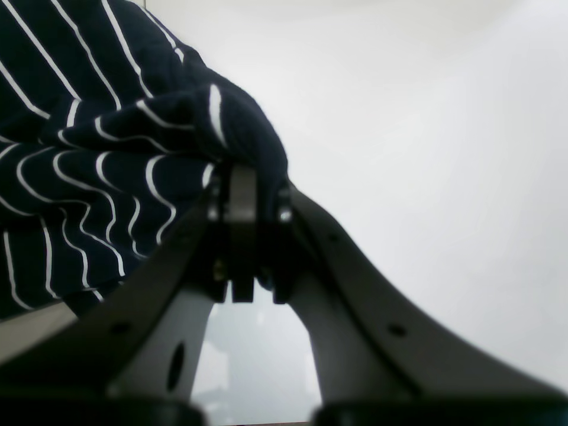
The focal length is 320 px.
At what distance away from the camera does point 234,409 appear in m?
0.290

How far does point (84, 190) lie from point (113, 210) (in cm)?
2.5

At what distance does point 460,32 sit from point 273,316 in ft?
0.945

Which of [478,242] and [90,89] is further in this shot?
[478,242]

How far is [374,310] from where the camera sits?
2.51 inches

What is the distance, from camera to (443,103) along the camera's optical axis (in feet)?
0.937

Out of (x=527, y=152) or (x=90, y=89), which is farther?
(x=527, y=152)

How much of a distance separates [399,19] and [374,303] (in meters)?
0.284

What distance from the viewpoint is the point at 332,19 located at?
267 millimetres

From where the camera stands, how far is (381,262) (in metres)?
0.292

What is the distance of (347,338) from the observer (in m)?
0.066

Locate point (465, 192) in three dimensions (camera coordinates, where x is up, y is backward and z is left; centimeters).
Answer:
(1.8, -29.5, -15.6)

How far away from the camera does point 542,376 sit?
12.78 inches

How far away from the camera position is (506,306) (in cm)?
31.1

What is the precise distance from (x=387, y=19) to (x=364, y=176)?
5.08 inches

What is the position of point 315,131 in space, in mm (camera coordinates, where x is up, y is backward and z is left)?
(68, -273, -26)

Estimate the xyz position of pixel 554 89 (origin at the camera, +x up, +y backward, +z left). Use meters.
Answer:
(0.107, -0.298, -0.232)

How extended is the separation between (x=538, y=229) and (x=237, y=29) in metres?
0.314

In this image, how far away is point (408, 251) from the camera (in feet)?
0.963

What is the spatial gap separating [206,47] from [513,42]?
258 millimetres

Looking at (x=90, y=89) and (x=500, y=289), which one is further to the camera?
(x=500, y=289)
